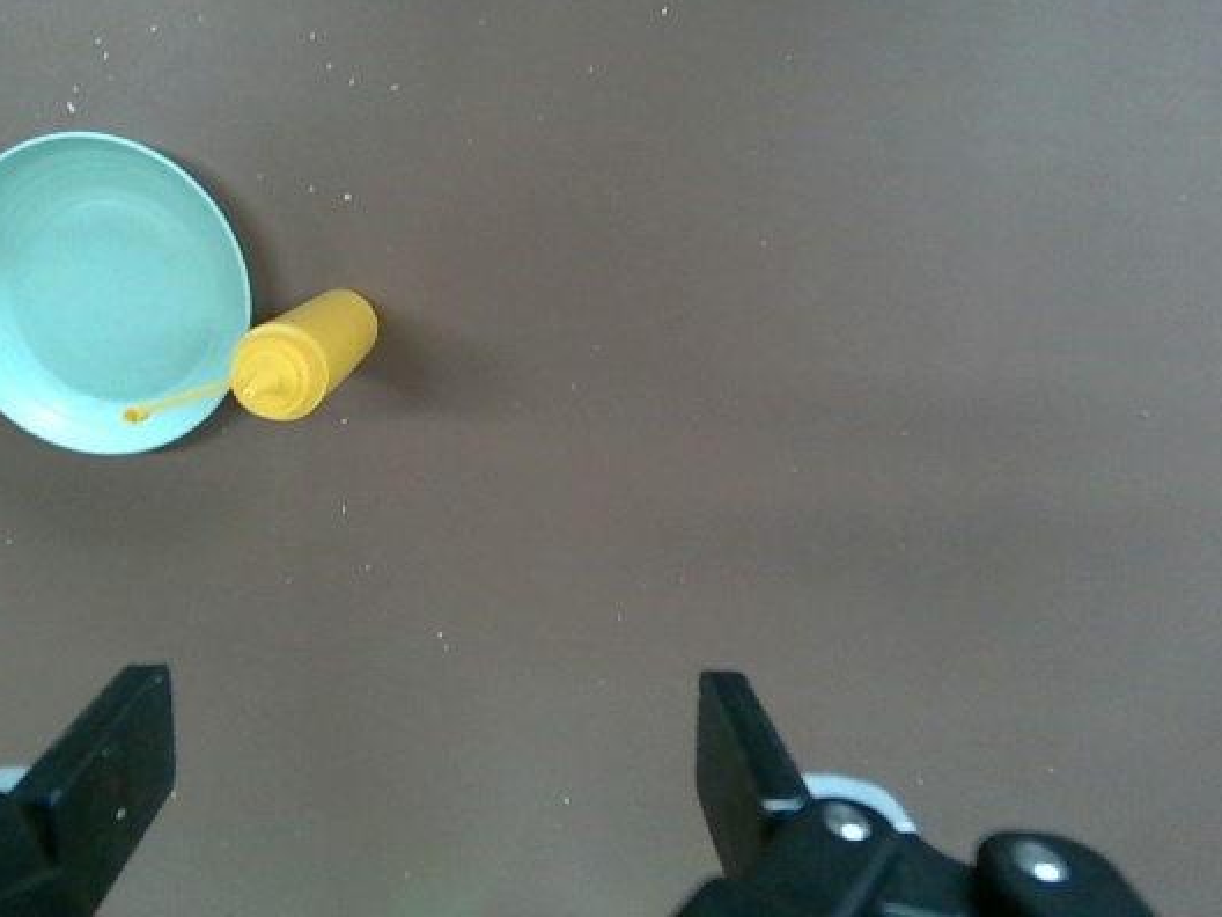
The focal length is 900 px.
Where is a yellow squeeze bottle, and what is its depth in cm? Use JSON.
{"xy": [299, 355], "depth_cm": 43.2}
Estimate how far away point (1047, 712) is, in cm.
58.9
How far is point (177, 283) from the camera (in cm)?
56.1
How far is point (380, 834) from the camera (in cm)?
64.2
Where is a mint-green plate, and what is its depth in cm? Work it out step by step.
Location: (93, 285)
Opposite edges: (36, 434), (146, 149)
Size in pixels = √((146 - 36)² + (434 - 149)²) = 305 px
True size ≈ 19.6 cm
Distance = focal length · true size / size in pixels = 900 · 19.6 / 305 = 57.8 cm
